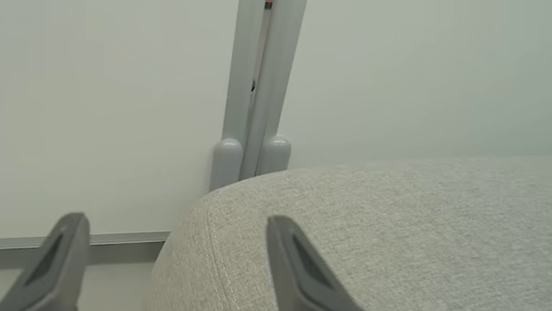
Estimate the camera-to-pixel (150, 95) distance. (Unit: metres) roughly 0.566m
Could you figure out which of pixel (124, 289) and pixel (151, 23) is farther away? pixel (124, 289)
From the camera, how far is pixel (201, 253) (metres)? roughly 0.284m
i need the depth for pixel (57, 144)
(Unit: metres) roughly 0.549m
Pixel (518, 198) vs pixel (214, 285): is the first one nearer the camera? no
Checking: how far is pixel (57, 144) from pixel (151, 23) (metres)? roughly 0.197m
